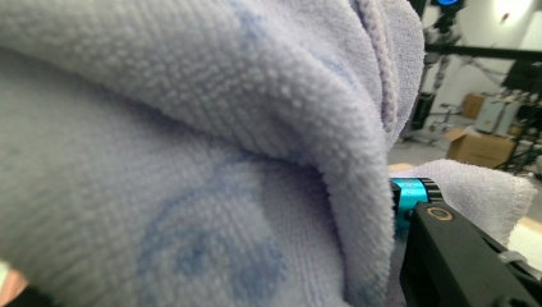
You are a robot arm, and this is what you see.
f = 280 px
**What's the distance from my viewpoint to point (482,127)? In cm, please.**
358.8 cm

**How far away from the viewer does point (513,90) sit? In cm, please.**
294.9 cm

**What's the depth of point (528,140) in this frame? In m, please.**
2.705 m

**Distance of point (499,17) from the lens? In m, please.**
3.092 m

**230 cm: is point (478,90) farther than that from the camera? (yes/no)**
Yes

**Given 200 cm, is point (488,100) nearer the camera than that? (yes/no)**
No

